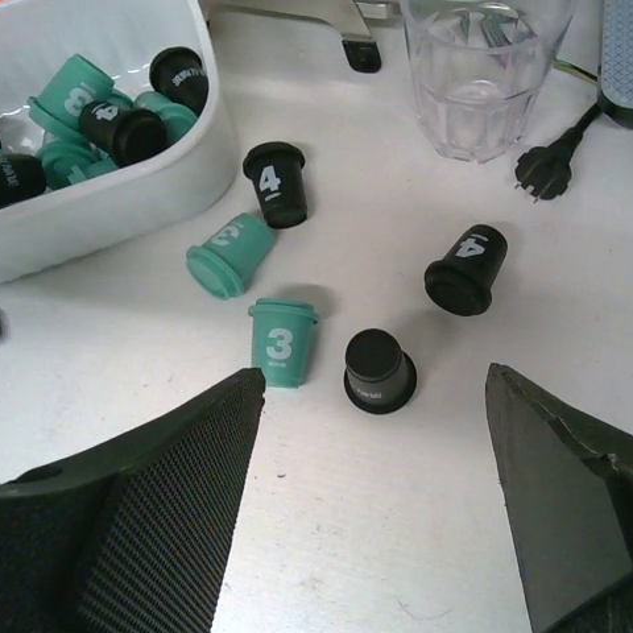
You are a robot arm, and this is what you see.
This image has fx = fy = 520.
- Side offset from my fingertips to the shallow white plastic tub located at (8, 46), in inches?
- Left: 8.9 inches.
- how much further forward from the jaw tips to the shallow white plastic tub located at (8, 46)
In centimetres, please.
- Roughly 25.8 centimetres.
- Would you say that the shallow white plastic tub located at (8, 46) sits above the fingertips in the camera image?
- Yes.
